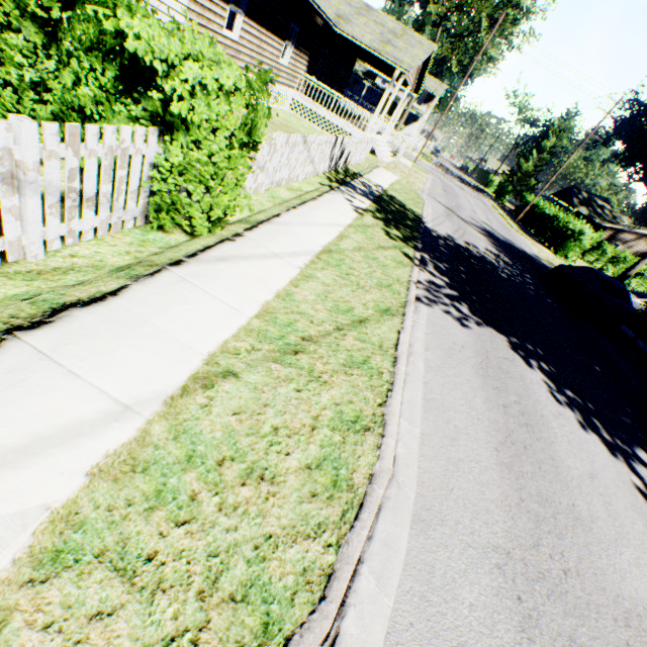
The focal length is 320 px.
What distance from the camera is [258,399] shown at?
3.05m

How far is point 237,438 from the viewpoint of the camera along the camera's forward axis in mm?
2680

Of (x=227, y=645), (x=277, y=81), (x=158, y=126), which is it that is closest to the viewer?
(x=227, y=645)

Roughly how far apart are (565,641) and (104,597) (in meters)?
3.63

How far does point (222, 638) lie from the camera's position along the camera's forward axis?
179 cm

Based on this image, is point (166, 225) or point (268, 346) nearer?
point (268, 346)

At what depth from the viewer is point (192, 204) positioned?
3.97 m

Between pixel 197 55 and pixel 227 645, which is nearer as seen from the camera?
pixel 227 645

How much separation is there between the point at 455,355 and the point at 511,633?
12.6 ft

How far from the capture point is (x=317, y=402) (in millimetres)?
3363

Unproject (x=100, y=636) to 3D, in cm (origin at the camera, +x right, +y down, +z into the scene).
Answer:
(-110, 155, 160)

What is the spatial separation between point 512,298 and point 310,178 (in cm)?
761

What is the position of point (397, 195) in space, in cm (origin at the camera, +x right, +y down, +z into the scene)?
(334, -574, 1452)

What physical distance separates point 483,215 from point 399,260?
2229cm

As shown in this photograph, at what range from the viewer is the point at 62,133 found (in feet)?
13.5

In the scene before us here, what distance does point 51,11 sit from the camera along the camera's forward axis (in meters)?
3.48

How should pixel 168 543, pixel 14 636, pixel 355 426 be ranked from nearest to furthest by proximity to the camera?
pixel 14 636 < pixel 168 543 < pixel 355 426

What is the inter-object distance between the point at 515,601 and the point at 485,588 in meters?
0.32

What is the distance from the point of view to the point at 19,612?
60.8 inches

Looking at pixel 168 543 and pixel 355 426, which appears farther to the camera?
pixel 355 426

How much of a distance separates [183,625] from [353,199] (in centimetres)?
1041

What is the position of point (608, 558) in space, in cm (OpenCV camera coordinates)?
(330, 273, 376)

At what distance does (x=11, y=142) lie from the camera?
246cm
